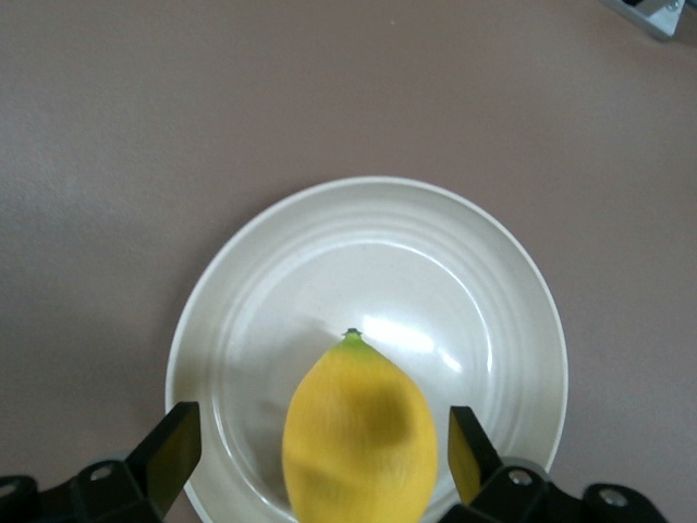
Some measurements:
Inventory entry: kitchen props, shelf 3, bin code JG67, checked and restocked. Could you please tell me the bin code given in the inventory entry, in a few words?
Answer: Bin code JG67.
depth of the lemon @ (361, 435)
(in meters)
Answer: 0.157
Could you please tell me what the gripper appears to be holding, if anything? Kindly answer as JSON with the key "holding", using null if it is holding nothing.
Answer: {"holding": null}
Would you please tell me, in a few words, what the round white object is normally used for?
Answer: Serving or holding food.
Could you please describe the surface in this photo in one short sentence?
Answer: It is a plain, smooth, brownish-grey surface.
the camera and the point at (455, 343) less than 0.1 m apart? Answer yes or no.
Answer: No.
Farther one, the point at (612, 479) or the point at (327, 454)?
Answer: point at (612, 479)
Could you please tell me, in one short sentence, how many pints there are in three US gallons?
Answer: There are 24 US pints in three US gallons.
